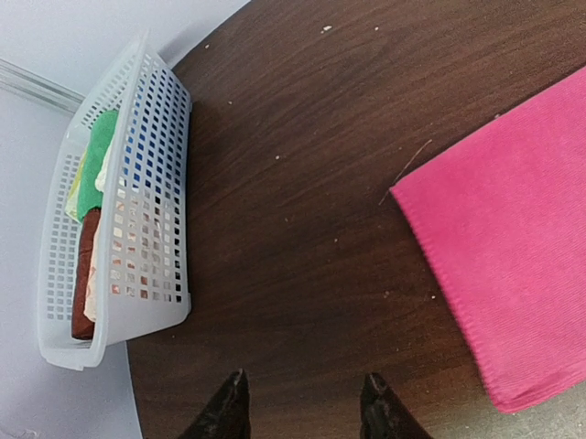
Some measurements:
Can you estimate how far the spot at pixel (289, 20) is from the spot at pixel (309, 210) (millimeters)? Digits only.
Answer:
229
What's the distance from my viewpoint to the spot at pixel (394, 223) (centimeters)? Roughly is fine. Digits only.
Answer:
18
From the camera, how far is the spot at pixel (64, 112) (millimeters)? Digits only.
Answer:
406
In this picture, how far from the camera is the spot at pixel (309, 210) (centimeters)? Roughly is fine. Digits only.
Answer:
22
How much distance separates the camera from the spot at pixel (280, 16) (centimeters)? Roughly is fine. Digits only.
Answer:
30
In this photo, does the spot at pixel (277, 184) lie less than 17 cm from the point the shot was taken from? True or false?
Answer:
false
